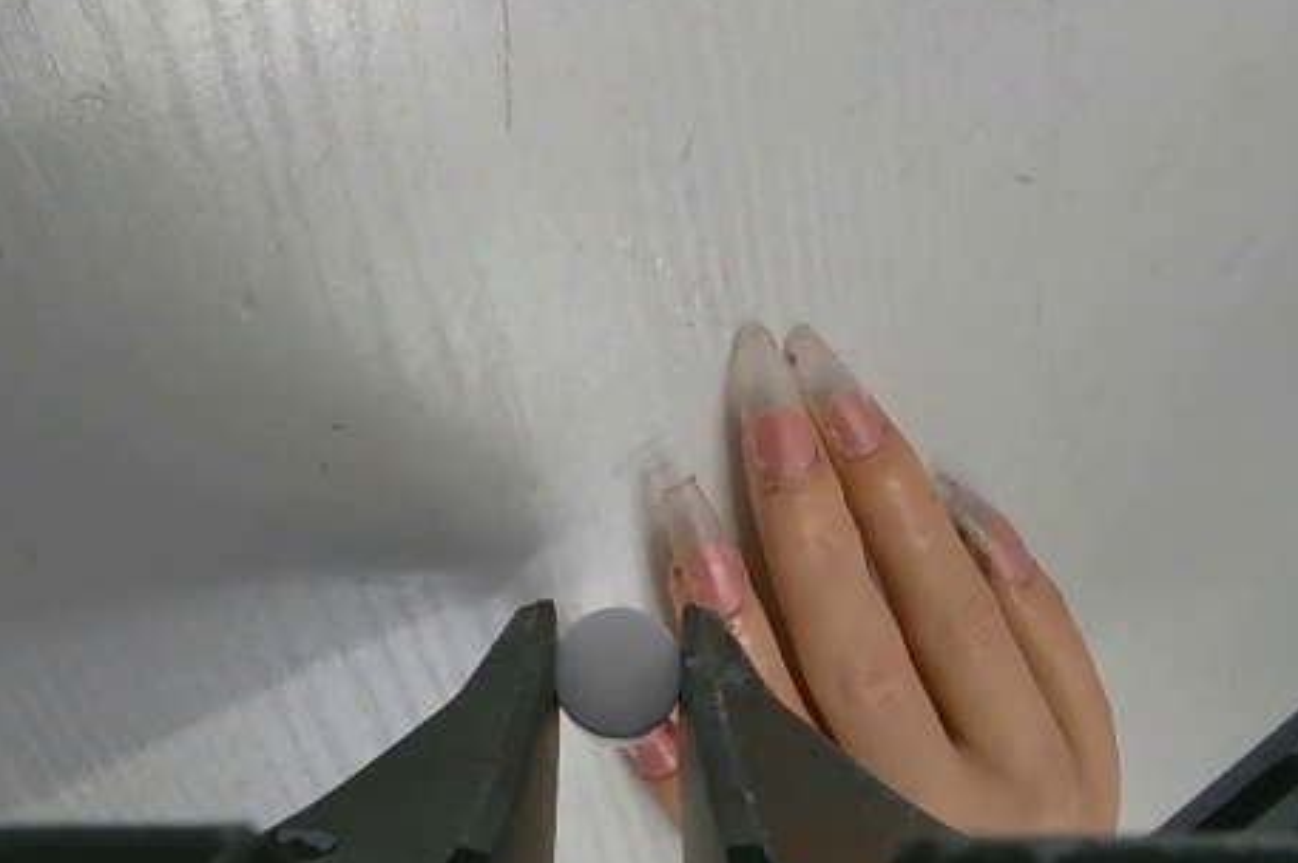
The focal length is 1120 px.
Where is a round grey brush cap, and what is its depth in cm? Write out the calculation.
Location: (620, 677)
Endpoints: (619, 608), (619, 745)
Span in the image = 745 − 608 = 137 px
Actual span ≈ 1.6 cm
Distance from the camera = focal length × actual span / span in the image = 1120 × 1.6 / 137 = 13.1 cm
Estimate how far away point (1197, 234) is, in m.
0.218
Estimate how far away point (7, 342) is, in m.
0.112
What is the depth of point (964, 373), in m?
0.196
